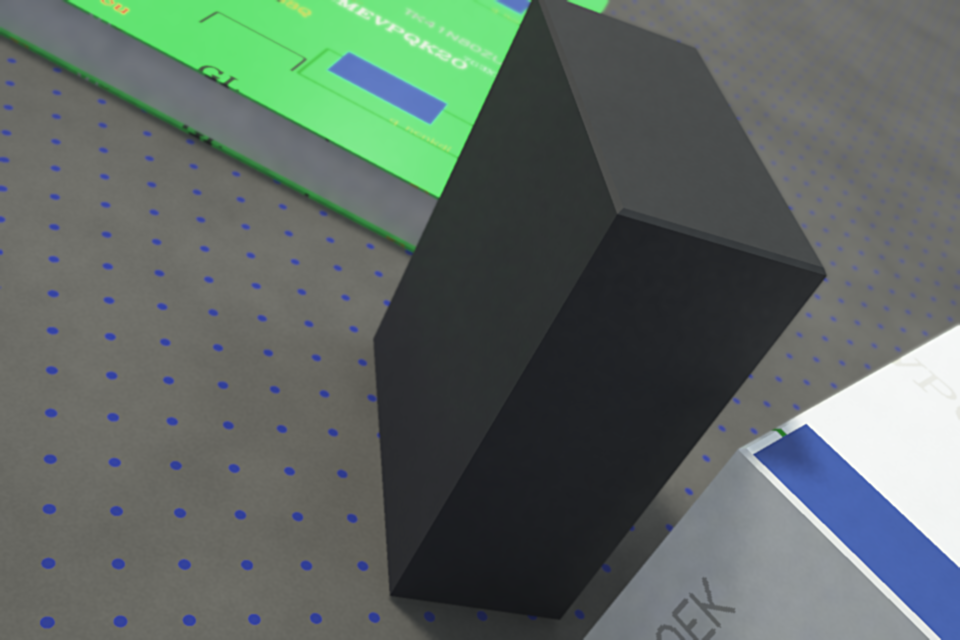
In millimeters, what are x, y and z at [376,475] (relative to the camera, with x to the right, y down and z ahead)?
(-23, 34, 233)

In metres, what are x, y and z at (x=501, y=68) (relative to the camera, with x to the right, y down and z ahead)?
(0.004, -0.052, 0.219)

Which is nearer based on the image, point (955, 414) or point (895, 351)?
point (955, 414)

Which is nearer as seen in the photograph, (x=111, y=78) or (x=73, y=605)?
(x=73, y=605)

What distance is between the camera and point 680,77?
0.205 metres

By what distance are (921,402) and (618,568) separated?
0.249ft

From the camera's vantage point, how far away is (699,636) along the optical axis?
0.621ft

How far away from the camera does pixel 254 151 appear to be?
302mm

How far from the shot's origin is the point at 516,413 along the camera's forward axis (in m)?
0.179

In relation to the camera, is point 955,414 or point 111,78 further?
point 111,78

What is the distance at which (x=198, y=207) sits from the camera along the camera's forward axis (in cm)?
27.9

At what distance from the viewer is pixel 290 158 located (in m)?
0.300

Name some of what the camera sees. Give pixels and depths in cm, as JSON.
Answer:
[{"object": "box", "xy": [574, 313], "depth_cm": 16.6}]

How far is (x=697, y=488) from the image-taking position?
10.84 inches

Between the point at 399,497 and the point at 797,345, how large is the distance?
185 mm

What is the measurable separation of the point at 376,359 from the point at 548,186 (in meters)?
0.092

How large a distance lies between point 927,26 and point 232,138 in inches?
26.41

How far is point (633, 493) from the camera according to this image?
0.648 ft
